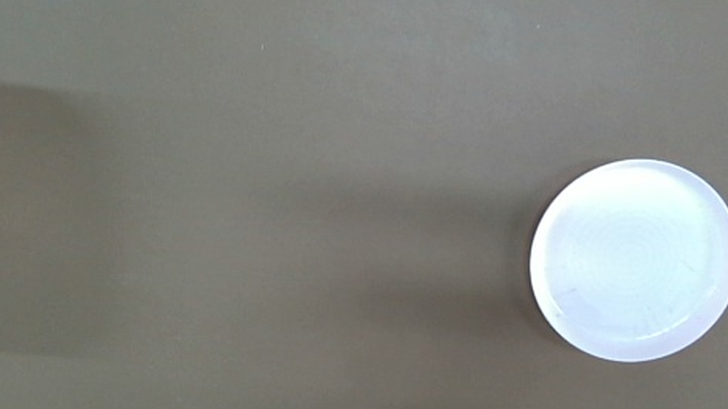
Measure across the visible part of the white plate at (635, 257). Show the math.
Real size ≈ 18.6 cm
Edge pixels: (635, 160), (635, 361)
Size in the image = 361 - 160 = 201 px
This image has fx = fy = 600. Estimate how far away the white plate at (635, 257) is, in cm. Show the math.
Depth = focal length · real size / size in the image = 600 · 18.6 / 201 = 55.5 cm
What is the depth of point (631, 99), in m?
0.522
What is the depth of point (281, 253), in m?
0.558
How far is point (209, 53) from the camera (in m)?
0.526
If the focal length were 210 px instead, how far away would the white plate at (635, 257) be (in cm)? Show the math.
Depth = focal length · real size / size in the image = 210 · 18.6 / 201 = 19.4 cm
